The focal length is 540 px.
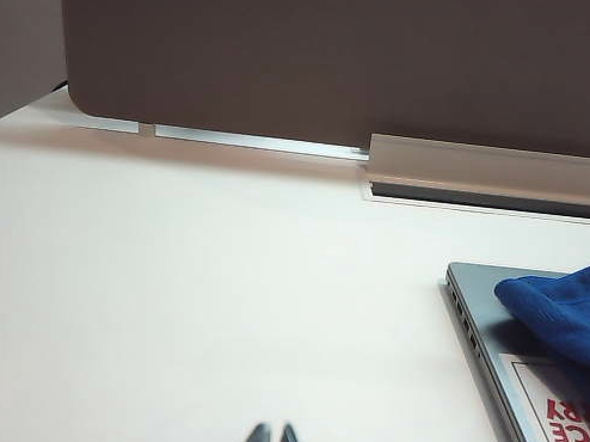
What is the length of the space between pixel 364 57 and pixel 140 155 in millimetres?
339

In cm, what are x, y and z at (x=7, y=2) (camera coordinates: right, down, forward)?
(-73.6, -56.1, 145.4)

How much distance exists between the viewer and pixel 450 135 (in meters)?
0.800

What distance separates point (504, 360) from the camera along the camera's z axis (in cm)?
36.8

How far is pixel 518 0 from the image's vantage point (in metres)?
0.708

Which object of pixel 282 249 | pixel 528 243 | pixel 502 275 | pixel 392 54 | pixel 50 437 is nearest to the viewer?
pixel 50 437

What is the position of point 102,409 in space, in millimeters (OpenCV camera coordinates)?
(-113, 111, 326)

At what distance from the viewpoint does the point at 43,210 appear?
568 mm

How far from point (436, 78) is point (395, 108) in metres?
0.070

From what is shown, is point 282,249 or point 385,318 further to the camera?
point 282,249

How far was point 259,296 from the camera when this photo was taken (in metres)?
0.452

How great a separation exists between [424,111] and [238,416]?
58.2 cm

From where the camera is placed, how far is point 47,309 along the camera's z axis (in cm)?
41.1

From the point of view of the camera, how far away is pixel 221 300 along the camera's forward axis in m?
0.443

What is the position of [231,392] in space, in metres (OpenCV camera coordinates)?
(-0.040, 0.109, 0.346)

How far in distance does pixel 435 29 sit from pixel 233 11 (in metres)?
0.275

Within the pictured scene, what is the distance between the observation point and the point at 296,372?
0.368 meters

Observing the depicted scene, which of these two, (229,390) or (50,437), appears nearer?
(50,437)

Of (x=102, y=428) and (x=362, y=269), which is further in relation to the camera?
(x=362, y=269)

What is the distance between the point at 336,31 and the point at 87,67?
362 mm

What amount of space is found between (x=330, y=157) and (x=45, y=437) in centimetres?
62.1

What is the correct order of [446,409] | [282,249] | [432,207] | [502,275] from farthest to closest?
[432,207]
[282,249]
[502,275]
[446,409]

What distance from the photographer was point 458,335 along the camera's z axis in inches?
16.72
